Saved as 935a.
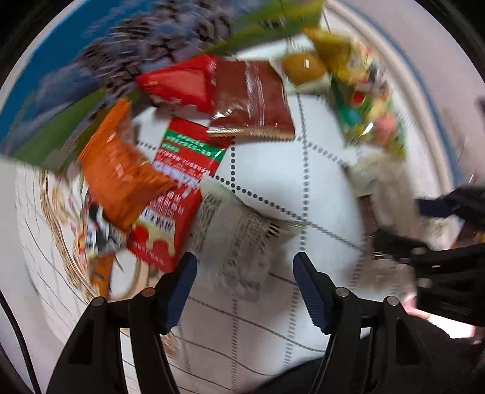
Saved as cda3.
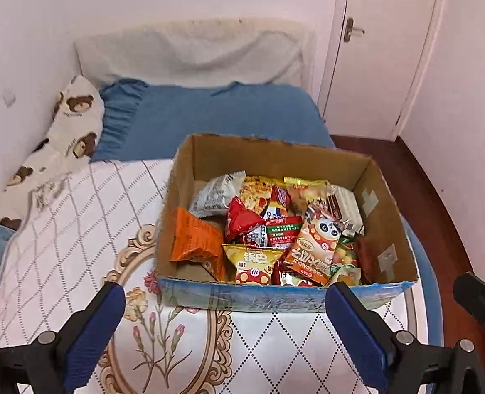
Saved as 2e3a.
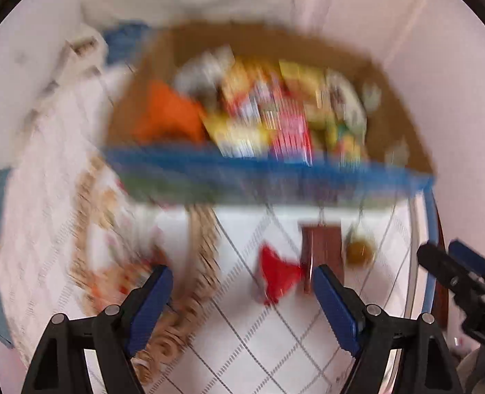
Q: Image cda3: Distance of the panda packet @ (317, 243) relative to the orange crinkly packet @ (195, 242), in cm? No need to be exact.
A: approximately 17 cm
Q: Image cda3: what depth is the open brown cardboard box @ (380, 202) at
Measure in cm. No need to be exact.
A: approximately 40 cm
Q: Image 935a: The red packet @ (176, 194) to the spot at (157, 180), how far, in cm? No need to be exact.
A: approximately 2 cm
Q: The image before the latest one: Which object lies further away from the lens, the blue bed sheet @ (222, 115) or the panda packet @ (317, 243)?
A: the blue bed sheet
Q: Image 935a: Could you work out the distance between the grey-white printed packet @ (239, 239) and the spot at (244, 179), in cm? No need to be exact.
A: approximately 5 cm
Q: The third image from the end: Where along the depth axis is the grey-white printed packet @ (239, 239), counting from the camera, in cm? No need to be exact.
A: approximately 15 cm
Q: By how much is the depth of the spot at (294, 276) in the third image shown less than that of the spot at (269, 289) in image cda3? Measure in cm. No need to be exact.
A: 4 cm
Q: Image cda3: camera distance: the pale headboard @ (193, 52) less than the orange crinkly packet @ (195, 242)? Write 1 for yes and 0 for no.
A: 0
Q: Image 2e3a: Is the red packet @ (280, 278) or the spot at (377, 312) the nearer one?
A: the spot at (377, 312)
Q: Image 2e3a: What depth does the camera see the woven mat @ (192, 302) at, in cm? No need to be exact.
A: approximately 21 cm
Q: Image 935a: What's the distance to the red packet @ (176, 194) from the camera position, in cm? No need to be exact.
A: approximately 15 cm
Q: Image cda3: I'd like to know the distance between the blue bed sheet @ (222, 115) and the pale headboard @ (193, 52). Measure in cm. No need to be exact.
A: approximately 51 cm
